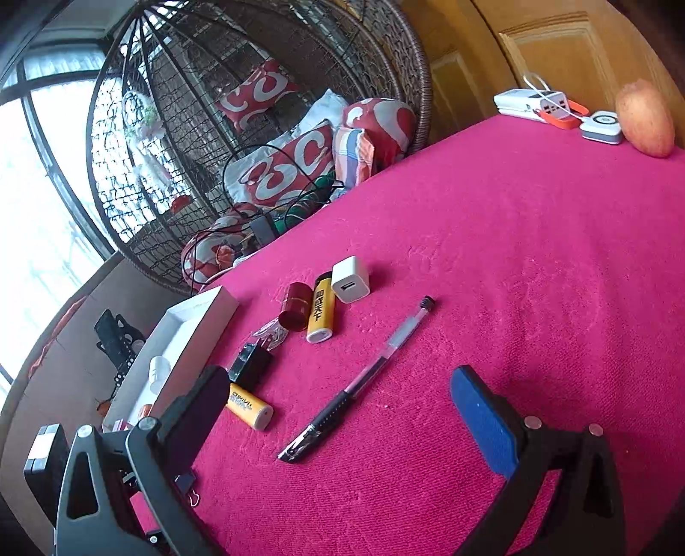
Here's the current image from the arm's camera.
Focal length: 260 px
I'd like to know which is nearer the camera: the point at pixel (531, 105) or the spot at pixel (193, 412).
the spot at pixel (193, 412)
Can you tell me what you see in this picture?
A pen, yellow cylinders, charger plugs and other small items lie on a bright pink cloth in front of my gripper, with a hanging wicker chair full of cushions in the background.
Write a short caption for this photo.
A robot gripper reaches over a pink cloth scattered with small household items.
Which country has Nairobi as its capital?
Kenya
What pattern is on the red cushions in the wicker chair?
White curved, swirl-like shapes
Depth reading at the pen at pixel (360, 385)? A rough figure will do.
16 cm
